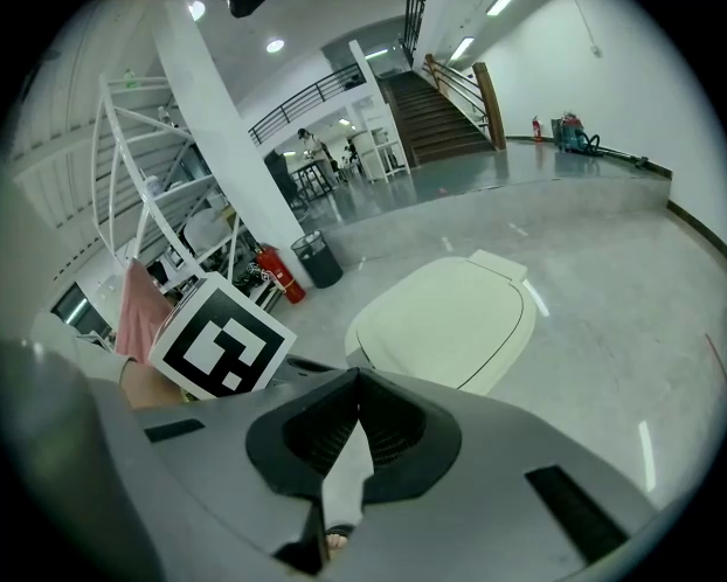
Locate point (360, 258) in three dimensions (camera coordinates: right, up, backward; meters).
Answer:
(-0.021, 0.229, -1.242)

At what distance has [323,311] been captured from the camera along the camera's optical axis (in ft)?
3.325

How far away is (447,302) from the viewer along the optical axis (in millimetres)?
247

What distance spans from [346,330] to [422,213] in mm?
785

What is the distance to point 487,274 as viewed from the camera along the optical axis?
0.834 feet

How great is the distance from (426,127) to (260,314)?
381.6 cm

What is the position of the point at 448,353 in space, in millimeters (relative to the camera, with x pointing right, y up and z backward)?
(101, -75, -193)

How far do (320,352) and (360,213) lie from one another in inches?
37.62

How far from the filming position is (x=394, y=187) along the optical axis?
4.882 feet

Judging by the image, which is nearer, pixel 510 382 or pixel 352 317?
pixel 510 382

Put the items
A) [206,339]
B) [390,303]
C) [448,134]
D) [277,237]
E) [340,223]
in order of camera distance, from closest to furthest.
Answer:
[206,339]
[390,303]
[277,237]
[340,223]
[448,134]

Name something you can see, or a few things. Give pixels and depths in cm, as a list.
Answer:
- bin lid [448,316]: 22.9 cm

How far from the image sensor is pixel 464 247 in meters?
0.941

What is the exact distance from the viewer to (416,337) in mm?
225

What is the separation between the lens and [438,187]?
1059mm

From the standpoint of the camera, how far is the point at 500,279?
23.6cm

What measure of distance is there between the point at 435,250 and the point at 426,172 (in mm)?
1206

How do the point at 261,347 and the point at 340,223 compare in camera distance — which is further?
the point at 340,223
